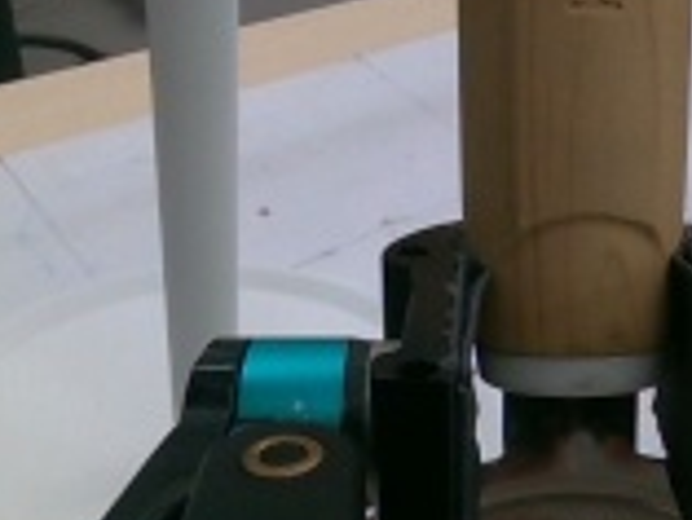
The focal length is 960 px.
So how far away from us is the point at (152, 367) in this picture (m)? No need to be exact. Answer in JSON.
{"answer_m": 0.35}
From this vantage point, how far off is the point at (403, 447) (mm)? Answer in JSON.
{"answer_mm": 75}
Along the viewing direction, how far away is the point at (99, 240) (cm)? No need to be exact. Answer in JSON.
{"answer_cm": 42}
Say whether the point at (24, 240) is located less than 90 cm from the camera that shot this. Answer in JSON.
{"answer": true}
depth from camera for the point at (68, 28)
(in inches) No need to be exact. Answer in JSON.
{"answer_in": 71}
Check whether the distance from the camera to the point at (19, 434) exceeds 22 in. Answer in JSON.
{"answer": false}
